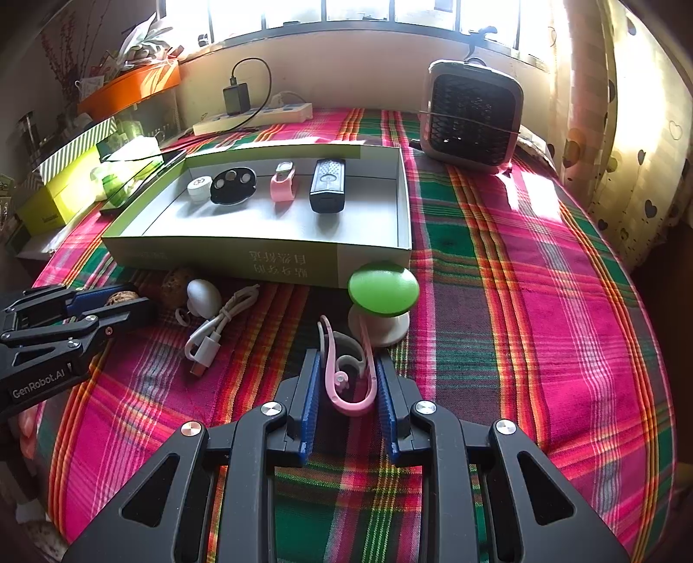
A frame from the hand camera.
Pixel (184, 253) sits 15.0 cm from the camera.
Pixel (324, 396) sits 12.0 cm from the camera.
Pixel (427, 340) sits 13.8 cm from the camera.
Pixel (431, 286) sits 16.1 cm from the camera.
